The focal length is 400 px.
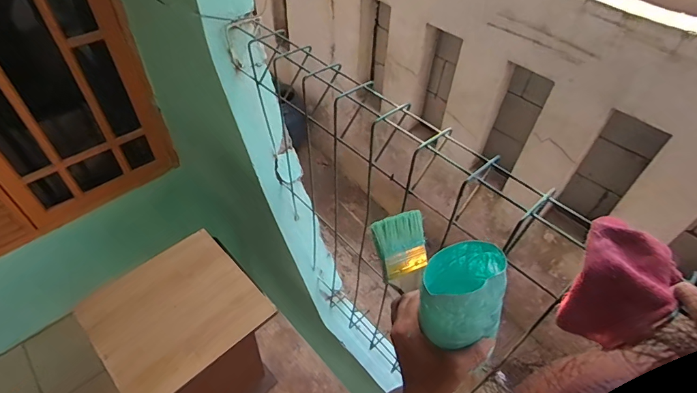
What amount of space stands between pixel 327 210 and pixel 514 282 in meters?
1.306

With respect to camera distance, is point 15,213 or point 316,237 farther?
point 15,213

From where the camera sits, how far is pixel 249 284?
2.998ft

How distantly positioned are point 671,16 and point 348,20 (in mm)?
1415

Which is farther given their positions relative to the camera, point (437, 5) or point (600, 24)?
point (437, 5)

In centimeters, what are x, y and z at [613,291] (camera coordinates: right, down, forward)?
(34.8, 12.5, 53.4)

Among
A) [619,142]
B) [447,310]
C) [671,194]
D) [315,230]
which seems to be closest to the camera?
[447,310]

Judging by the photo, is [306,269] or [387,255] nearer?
[387,255]

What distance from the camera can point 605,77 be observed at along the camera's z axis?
1.451 metres

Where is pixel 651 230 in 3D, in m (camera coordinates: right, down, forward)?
(1.263, 0.141, 1.696)

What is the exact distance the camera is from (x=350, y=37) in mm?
2257

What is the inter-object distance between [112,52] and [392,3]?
1.257 m

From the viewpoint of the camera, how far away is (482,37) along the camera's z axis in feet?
5.588

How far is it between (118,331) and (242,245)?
1467 millimetres

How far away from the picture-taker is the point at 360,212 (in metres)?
2.825

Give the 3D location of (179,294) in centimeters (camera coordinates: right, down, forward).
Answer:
(-38.7, 22.4, 90.5)

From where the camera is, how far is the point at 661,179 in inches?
60.95

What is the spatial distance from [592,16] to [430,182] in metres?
1.194

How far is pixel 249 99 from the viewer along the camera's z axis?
1.110 m

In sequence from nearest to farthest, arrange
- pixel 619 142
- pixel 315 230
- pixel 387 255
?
1. pixel 387 255
2. pixel 315 230
3. pixel 619 142

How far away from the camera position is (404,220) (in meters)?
0.508

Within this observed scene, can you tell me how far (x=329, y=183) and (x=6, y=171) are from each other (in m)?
1.786

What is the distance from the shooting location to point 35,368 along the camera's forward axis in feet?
6.554
